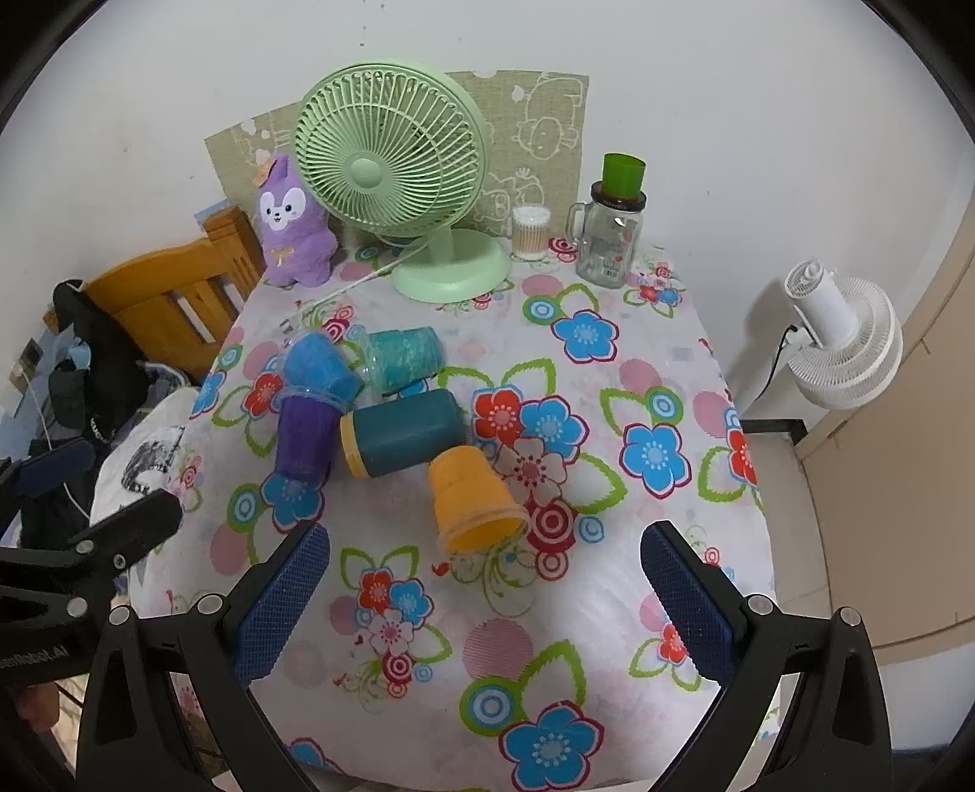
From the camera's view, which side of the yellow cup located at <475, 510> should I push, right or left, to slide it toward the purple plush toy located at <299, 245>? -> Right.
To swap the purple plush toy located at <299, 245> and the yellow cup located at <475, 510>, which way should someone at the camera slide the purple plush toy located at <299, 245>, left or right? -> Right.
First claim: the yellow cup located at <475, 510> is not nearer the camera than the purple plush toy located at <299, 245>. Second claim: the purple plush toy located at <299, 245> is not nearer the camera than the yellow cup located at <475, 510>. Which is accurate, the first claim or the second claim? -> The second claim.
